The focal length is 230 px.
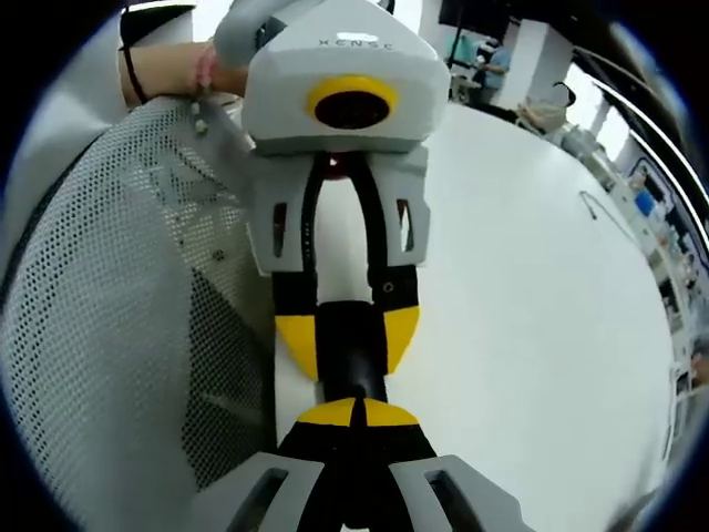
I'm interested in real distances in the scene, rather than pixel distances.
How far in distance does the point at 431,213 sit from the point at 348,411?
0.205 meters

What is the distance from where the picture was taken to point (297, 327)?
0.378 ft

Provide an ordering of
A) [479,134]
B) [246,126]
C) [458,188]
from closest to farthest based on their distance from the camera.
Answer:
[246,126] → [458,188] → [479,134]

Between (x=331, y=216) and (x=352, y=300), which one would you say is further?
(x=331, y=216)

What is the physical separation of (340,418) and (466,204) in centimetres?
25.7

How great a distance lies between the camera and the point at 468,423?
13.0 cm

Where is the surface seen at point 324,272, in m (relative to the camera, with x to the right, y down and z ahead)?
(-0.024, -0.011, 0.181)

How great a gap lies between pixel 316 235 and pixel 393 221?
0.104 metres

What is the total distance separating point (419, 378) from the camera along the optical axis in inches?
5.77

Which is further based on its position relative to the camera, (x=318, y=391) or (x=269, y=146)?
(x=318, y=391)

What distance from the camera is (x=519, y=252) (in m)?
0.213

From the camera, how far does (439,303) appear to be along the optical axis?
6.90 inches

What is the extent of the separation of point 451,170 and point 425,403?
291mm

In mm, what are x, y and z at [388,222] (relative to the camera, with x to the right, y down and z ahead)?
(16, -31, 109)

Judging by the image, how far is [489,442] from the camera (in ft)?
0.401

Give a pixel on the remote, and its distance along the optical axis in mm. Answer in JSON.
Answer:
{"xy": [353, 366], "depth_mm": 129}

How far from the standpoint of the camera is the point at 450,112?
0.447 meters

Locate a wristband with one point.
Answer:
[205,69]

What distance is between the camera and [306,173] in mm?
96
